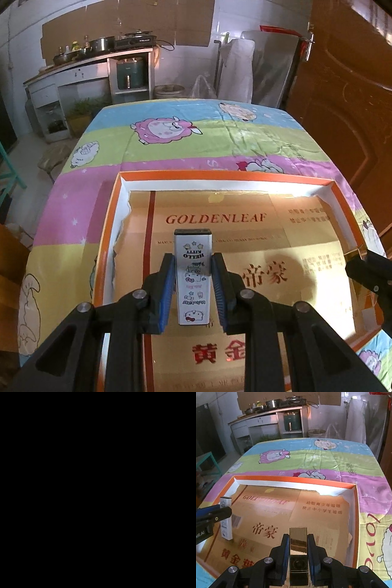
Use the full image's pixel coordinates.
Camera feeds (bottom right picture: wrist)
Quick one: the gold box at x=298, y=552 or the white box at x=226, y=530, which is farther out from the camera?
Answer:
The white box
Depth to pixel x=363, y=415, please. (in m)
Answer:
0.893 meters
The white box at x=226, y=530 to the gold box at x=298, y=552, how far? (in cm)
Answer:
15.5 centimeters
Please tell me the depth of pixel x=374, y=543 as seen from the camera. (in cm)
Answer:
14.7 centimeters
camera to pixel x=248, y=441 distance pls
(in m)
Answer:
1.800 meters
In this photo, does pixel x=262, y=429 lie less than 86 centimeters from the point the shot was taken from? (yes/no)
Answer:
No
